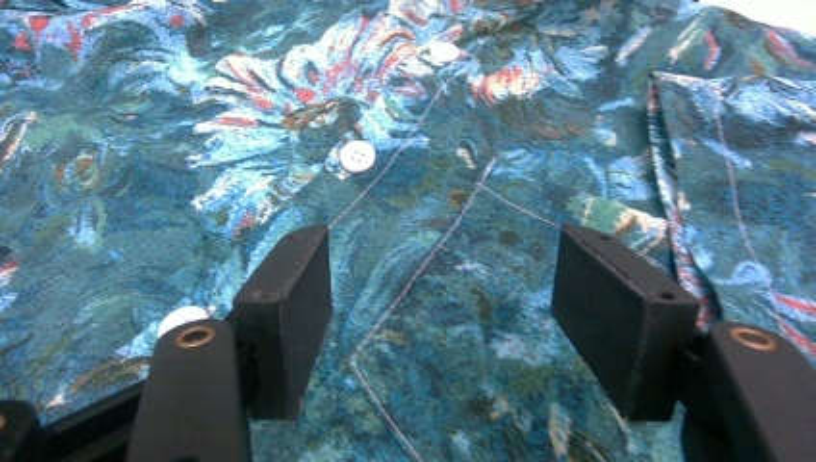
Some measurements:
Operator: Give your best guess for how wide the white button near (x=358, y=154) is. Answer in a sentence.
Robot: Width-wise, the white button near (x=358, y=154) comes in at 1.3 centimetres.
